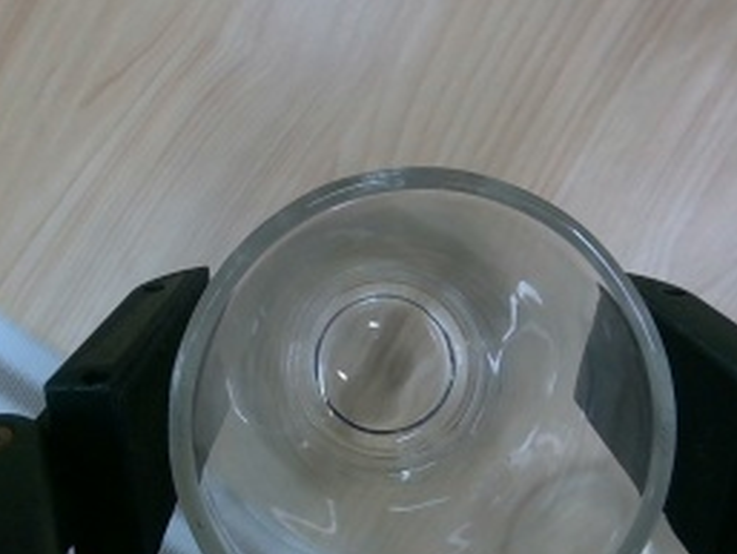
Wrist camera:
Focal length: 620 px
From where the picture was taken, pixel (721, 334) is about 8.4 cm away.
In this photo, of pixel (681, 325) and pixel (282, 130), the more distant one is pixel (282, 130).
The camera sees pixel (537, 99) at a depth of 22.8 cm.
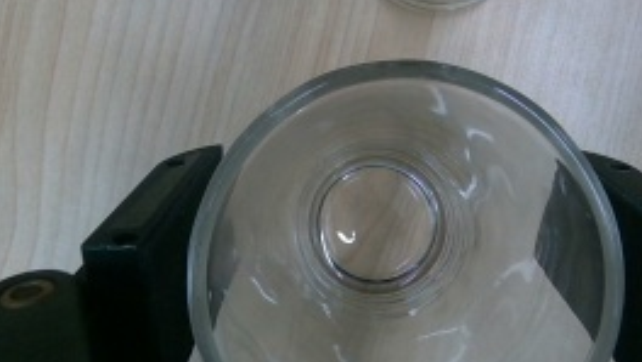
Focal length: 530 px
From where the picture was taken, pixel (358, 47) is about 18.4 cm away.
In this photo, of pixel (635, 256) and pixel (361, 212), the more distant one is pixel (361, 212).
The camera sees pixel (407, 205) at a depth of 18.1 cm.
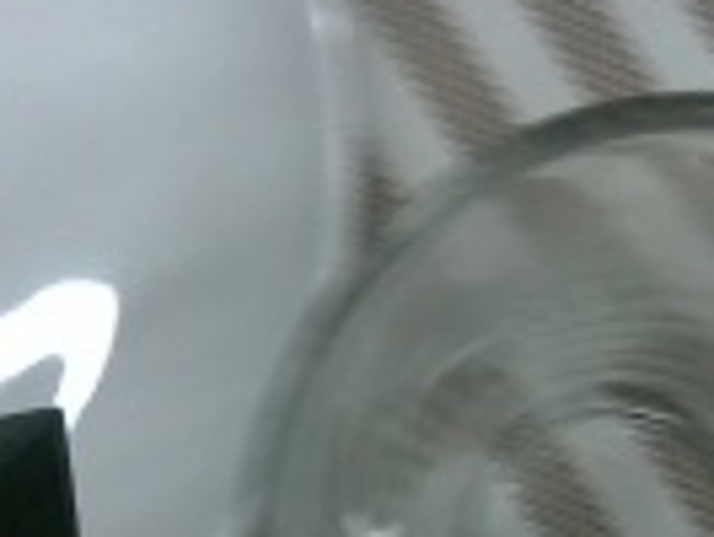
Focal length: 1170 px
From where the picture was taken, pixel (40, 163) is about 20.2 cm away.
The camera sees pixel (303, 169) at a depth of 18.4 cm.
